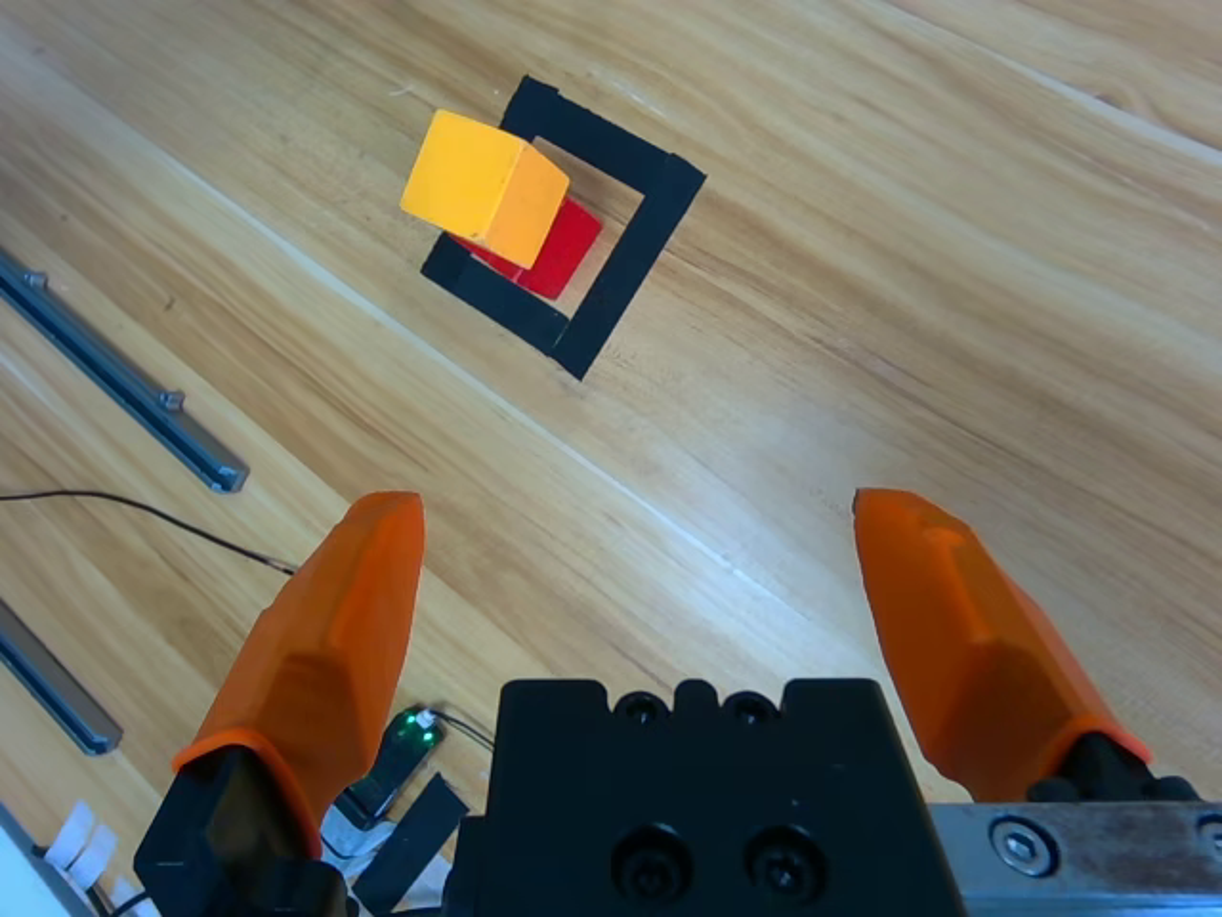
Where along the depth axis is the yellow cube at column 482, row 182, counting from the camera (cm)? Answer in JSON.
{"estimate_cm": 26.0}

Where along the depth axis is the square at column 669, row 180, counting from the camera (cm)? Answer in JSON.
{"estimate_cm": 32.0}

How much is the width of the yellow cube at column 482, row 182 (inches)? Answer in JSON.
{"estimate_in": 1.5}

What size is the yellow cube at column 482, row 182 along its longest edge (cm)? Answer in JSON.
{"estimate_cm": 5.4}

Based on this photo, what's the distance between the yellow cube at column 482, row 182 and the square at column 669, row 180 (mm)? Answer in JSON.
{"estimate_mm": 95}

